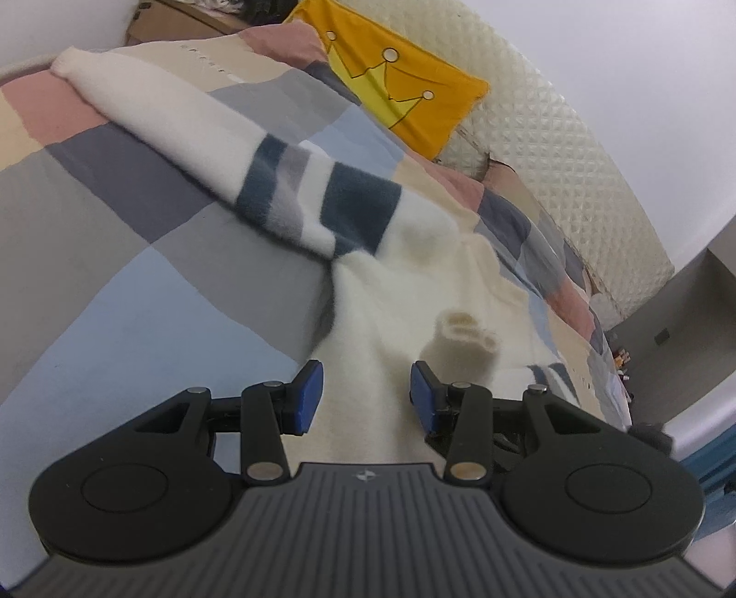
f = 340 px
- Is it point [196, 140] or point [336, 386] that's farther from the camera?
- Point [196, 140]
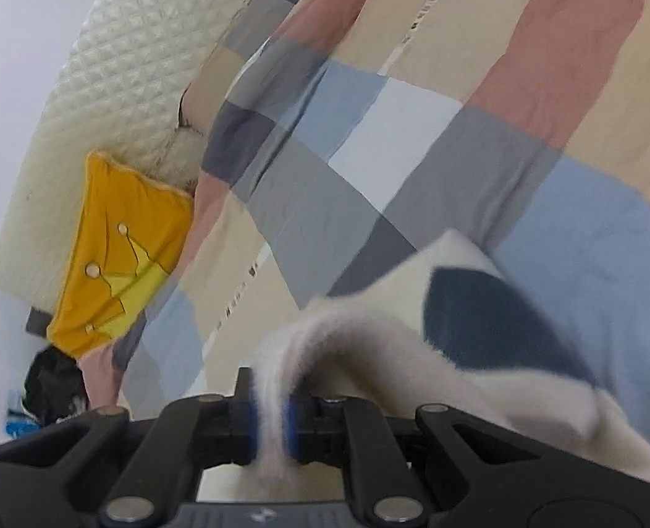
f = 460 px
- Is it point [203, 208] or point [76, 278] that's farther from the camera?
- Point [76, 278]
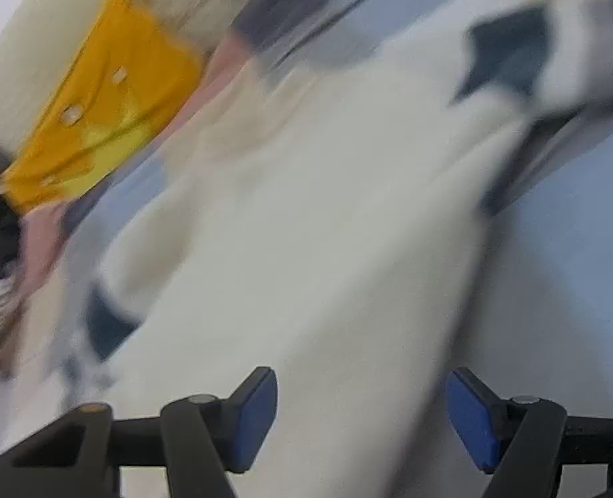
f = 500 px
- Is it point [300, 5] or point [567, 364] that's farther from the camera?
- Point [300, 5]
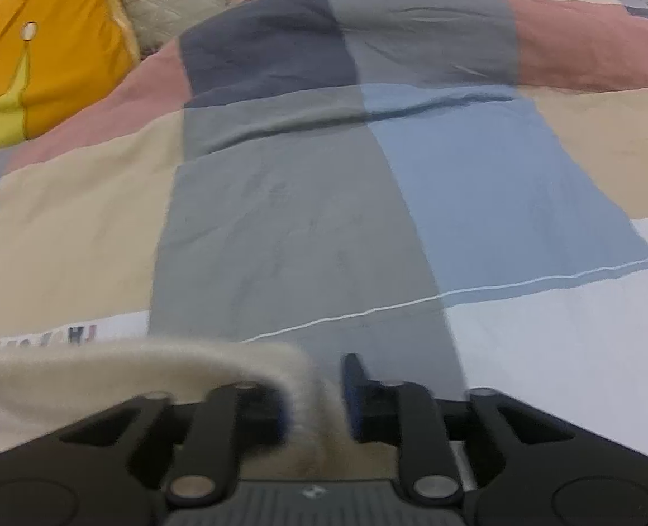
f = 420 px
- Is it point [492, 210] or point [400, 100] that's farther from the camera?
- Point [400, 100]
